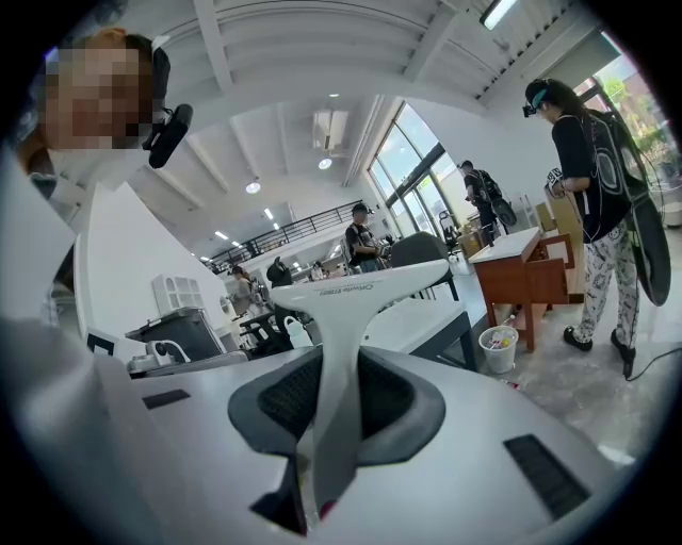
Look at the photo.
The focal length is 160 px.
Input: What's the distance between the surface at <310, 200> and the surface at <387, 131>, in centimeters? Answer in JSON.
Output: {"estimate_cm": 383.5}
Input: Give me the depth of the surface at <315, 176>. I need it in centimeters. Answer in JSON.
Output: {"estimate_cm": 623.4}
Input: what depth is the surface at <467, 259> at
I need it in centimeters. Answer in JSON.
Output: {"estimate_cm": 277.2}
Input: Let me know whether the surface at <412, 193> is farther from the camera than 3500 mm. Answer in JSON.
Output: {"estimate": true}
